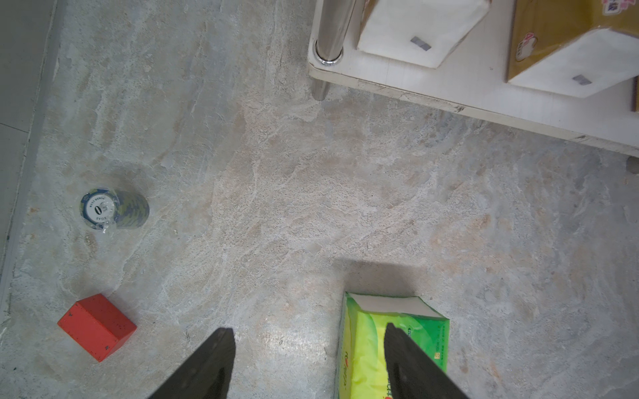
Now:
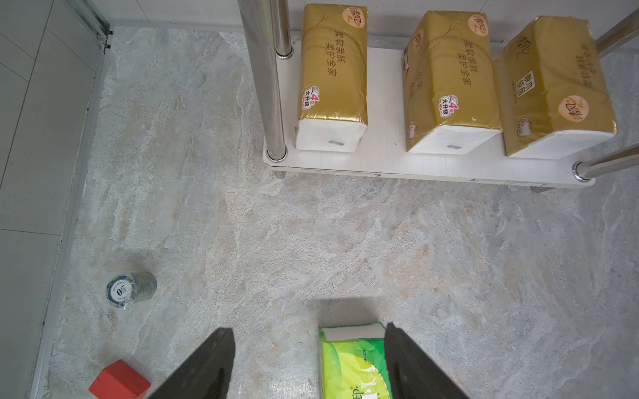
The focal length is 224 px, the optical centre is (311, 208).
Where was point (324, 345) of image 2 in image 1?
[360, 315]
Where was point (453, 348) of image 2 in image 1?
[495, 337]
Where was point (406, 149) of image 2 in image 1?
[506, 77]
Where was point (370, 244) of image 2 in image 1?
[420, 203]
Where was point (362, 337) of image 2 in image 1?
[407, 313]
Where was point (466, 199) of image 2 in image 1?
[546, 167]
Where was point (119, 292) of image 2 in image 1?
[97, 210]
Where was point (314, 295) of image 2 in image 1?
[343, 253]
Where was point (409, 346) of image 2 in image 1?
on the gripper
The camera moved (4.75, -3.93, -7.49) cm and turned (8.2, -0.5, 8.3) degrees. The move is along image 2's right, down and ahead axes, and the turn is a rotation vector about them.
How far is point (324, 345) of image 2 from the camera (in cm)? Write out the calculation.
In image 1: (360, 315)
Lens distortion: small, but non-square pixels can throw off triangulation
Depth: about 27.4 cm
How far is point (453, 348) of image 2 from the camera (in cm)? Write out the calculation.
In image 1: (495, 337)
Lens distortion: small, but non-square pixels can throw off triangulation
Depth: about 33.7 cm
